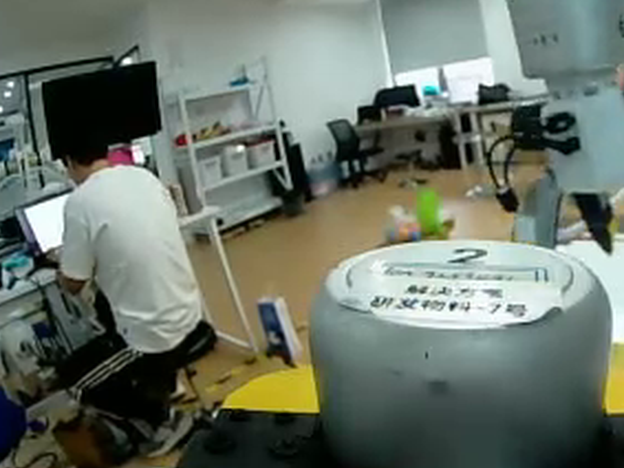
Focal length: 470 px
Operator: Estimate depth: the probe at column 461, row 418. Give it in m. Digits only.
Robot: 0.06
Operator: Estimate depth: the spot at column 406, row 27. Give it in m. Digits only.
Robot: 5.44
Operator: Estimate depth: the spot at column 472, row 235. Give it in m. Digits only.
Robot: 3.11
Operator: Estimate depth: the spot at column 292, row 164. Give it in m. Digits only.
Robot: 5.29
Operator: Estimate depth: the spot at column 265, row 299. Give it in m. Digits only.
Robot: 2.17
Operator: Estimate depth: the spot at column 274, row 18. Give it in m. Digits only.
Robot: 5.13
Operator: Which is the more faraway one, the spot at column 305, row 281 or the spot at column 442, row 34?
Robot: spot at column 442, row 34
